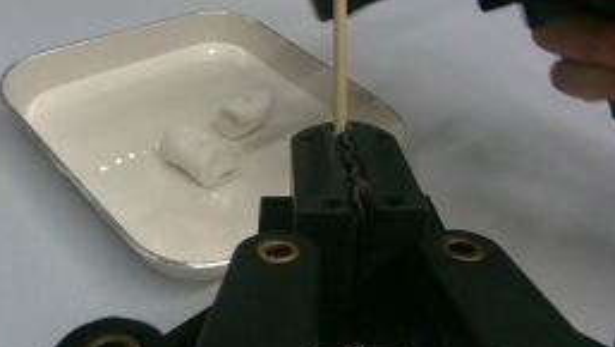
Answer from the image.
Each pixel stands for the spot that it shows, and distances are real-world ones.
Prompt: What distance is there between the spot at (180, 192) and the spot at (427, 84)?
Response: Roughly 184 mm.

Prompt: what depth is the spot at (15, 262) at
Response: Close to 180 mm.

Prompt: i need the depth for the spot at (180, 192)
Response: 218 mm from the camera.

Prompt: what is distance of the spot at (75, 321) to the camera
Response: It's about 170 mm away.

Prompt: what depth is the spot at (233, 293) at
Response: Its depth is about 65 mm.

